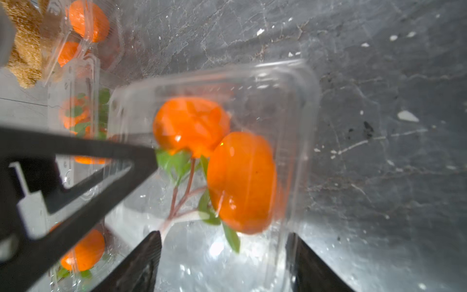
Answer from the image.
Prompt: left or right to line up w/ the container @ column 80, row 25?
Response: Left

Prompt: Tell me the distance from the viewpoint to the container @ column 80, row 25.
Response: Approximately 269 mm

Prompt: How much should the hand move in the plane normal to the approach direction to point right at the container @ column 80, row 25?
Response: Left by 241 mm / up by 134 mm

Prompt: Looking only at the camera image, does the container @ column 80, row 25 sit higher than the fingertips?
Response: Yes

